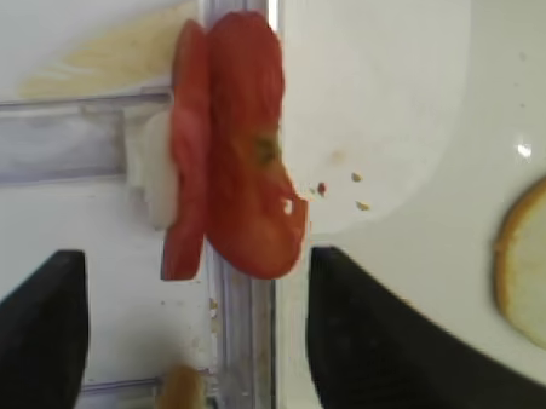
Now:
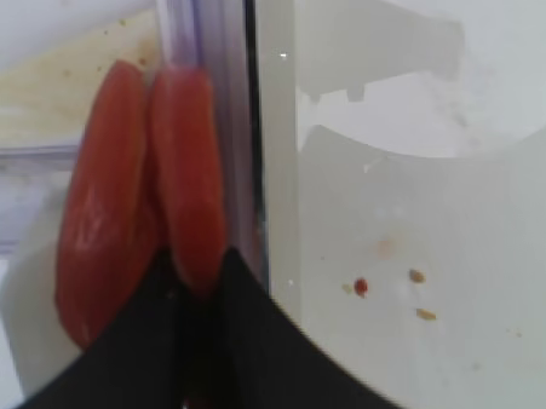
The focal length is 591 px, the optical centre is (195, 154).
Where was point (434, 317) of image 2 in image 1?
[367, 208]
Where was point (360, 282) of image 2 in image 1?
[321, 185]
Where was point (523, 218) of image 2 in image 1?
[416, 131]
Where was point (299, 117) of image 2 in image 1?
[283, 69]
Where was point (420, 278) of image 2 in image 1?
[358, 179]
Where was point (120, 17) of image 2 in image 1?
[173, 3]
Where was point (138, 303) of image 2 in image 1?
on the gripper
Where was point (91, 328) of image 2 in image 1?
[192, 165]
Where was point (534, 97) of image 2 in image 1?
[416, 52]
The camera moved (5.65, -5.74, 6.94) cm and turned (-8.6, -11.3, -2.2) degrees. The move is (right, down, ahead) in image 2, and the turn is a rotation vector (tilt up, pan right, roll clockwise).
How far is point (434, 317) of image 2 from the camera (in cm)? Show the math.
Same point in image 1: (367, 208)
Lens distortion: small
With the camera's turn undone = (367, 208) rotated by (8.6, 11.3, 2.2) degrees = (502, 129)
Parallax in y = 129 - 317 = -188 px
Pixels from centre = 129 - 154 = -25 px
Depth = (focal length * move down - pixels from centre * move ahead) / parallax = (591 * (-5.74) - (-25) * 6.94) / (-188) = (-3392.34 - (-173.5)) / (-188) = -3218.84 / (-188) = 17.1 cm
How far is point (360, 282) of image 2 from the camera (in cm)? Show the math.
Same point in image 1: (321, 185)
Lens distortion: small
With the camera's turn undone = (321, 185) rotated by (8.6, 11.3, 2.2) degrees = (451, 102)
Parallax in y = 102 - 282 = -180 px
Pixels from centre = 102 - 154 = -52 px
Depth = (focal length * move down - pixels from centre * move ahead) / parallax = (591 * (-5.74) - (-52) * 6.94) / (-180) = (-3392.34 - (-360.88)) / (-180) = -3031.46 / (-180) = 16.8 cm
